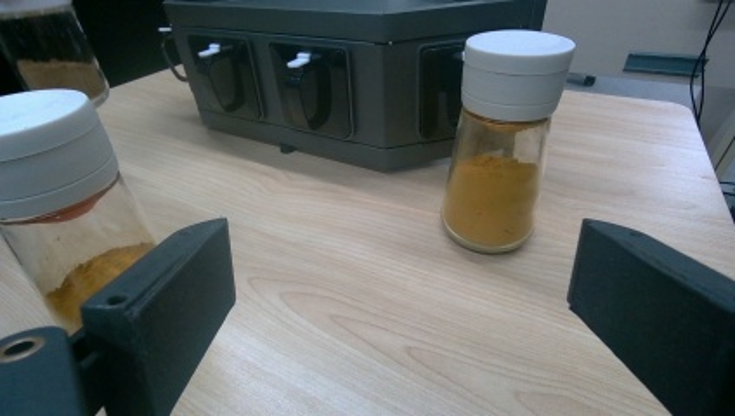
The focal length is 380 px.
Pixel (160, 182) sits 38.9 centimeters from the camera.
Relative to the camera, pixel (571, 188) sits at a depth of 34.2 centimeters.
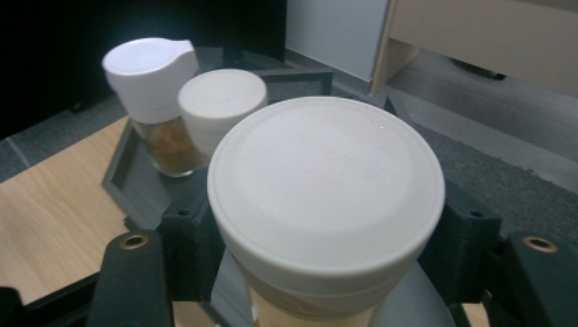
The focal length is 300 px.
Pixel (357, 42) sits 152.3 centimeters from the camera.
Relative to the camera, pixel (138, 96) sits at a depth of 22.4 centimeters.
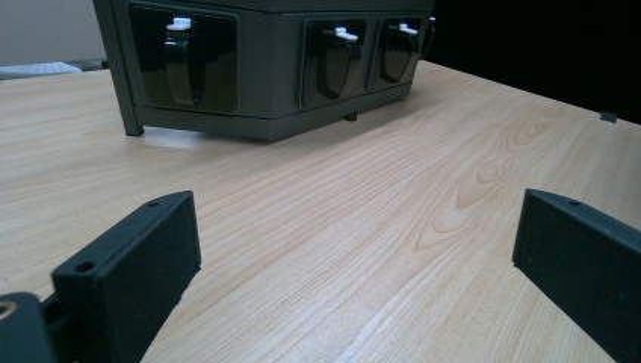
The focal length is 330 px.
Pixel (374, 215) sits 26.1 centimeters from the camera.
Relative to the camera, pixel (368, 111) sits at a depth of 44.8 centimeters.
